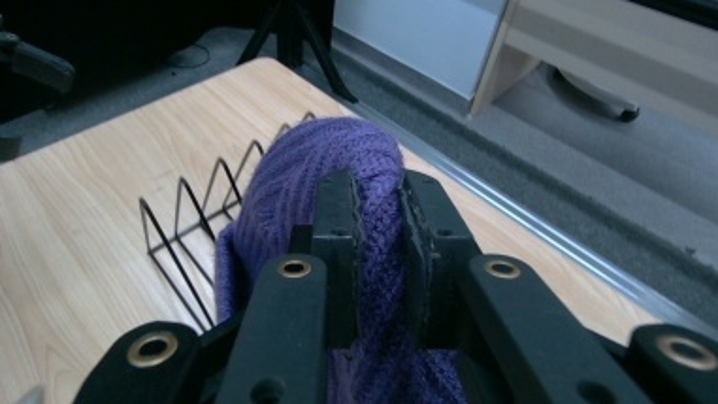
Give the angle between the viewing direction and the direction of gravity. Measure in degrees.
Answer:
40°
